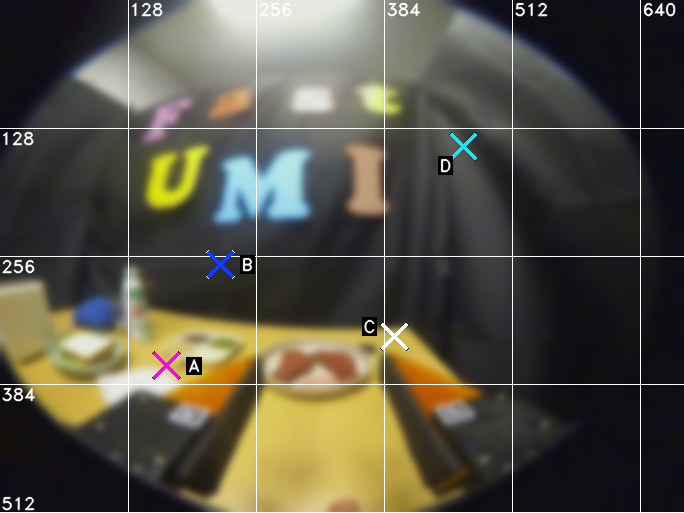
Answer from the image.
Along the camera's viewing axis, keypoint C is 55.7 centimetres out.
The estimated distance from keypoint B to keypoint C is 62.6 centimetres.
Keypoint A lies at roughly 29.9 centimetres from the camera.
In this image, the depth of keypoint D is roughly 74.0 centimetres.
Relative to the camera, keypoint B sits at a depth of 74.1 centimetres.
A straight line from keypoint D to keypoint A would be 119.3 centimetres long.
